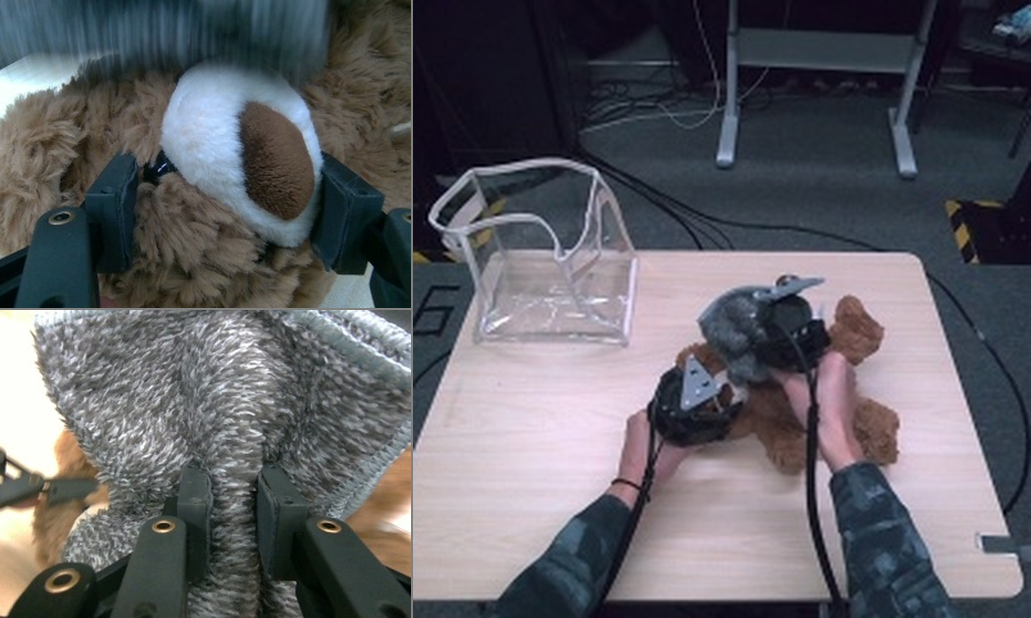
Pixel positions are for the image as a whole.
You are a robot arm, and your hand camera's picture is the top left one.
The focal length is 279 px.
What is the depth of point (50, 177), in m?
0.09
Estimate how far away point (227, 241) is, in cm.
8.4
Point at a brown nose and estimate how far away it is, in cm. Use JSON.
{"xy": [275, 159], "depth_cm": 8.1}
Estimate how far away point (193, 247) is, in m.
0.08
